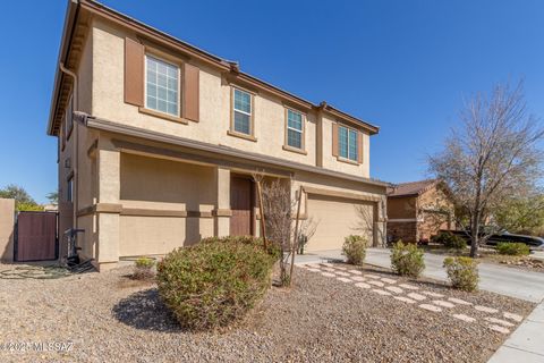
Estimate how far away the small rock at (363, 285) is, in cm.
672.9
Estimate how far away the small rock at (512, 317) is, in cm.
529.3
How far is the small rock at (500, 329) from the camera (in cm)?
459.8
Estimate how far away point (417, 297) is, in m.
6.07
